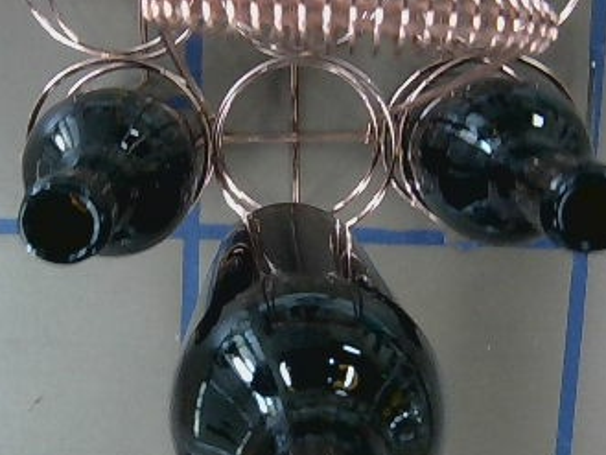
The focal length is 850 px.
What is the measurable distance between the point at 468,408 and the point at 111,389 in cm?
22.3

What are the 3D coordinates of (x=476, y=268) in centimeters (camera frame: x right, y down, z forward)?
(10.6, 2.5, 52.5)

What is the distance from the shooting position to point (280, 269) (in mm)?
243

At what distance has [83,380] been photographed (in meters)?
0.522

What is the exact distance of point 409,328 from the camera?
0.220 meters

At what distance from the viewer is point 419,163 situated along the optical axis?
379 millimetres

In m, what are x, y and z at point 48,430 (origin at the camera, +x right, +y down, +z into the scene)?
(-0.158, 0.126, 0.526)

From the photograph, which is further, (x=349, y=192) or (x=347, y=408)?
(x=349, y=192)

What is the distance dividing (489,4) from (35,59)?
1.198 ft

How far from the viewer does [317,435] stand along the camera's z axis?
0.175 metres

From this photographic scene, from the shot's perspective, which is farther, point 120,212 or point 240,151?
point 240,151

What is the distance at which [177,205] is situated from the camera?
1.118 ft

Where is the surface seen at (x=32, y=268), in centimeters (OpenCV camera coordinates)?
(-16.4, 2.5, 51.0)

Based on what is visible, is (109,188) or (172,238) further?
(172,238)

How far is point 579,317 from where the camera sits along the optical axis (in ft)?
1.749

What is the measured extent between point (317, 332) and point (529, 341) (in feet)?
1.180

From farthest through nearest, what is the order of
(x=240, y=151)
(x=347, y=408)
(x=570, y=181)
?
(x=240, y=151) → (x=570, y=181) → (x=347, y=408)

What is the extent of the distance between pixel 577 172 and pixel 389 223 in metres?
0.253

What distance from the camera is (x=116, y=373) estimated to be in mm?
522

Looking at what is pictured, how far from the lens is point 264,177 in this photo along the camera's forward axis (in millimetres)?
509

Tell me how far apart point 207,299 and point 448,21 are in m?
0.136

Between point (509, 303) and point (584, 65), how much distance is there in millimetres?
149

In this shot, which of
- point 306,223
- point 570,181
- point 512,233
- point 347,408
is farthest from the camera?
point 512,233
